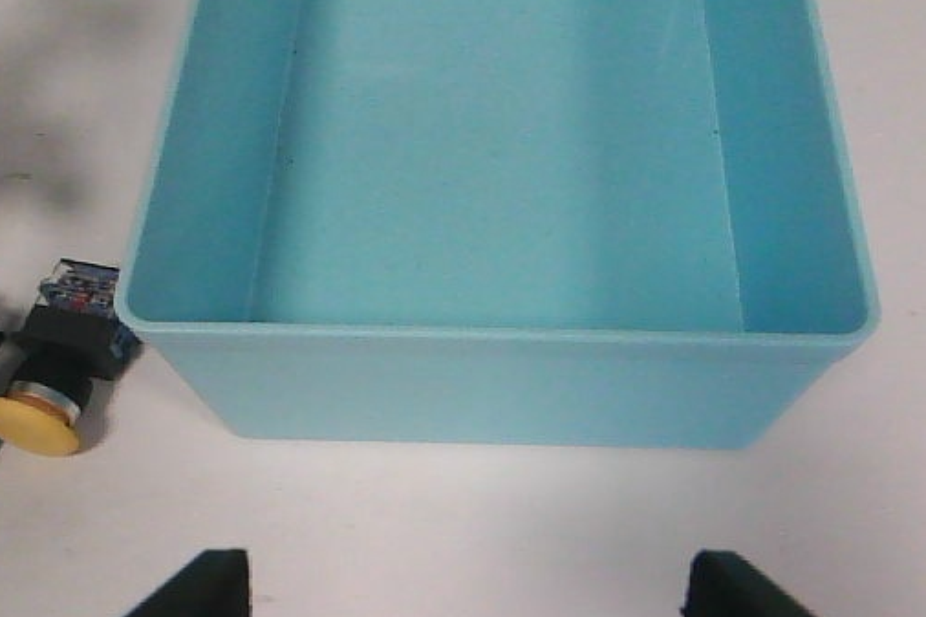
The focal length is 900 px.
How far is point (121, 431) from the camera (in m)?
0.371
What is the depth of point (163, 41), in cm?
47.1
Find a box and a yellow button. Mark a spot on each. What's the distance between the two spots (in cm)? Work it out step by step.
Box: at (454, 209), depth ~ 41.5 cm
Yellow button: at (19, 423), depth ~ 34.5 cm
Offset in the image plane ~ 19.1 cm
Depth offset = 41.5 - 34.5 = 7.0 cm
Distance = sqrt(offset in the image plane**2 + depth offset**2) = sqrt(19.1**2 + 7.0**2) = 20.3 cm
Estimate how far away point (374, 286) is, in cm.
39.7
